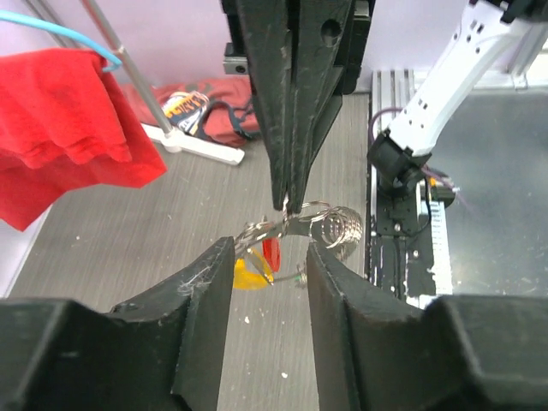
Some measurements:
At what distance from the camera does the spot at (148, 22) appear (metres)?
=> Estimated at 0.744 m.
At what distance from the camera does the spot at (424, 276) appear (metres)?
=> Estimated at 0.550 m.
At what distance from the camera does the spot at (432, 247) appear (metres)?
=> Estimated at 0.569 m.
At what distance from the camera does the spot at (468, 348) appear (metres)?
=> Estimated at 0.032 m.
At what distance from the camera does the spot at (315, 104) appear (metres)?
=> Estimated at 0.143 m.
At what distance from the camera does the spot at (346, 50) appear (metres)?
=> Estimated at 0.164 m.
